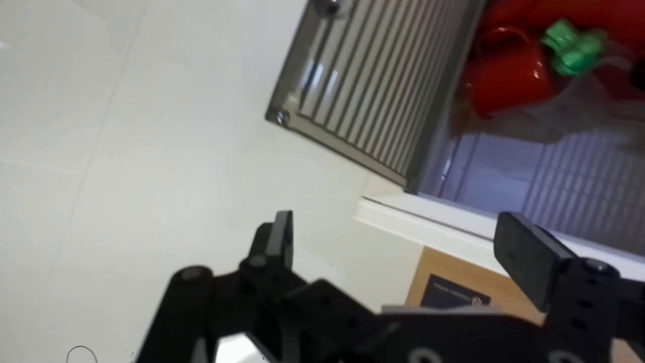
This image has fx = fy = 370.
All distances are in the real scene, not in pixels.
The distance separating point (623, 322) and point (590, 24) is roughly 395 millimetres.
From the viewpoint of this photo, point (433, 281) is 348 millimetres away.
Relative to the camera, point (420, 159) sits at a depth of 330 millimetres.
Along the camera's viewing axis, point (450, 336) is 89 millimetres out.
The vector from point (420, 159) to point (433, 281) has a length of 117 millimetres.
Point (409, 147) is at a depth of 337 millimetres.
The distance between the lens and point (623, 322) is 115 millimetres.
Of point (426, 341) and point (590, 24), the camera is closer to point (426, 341).
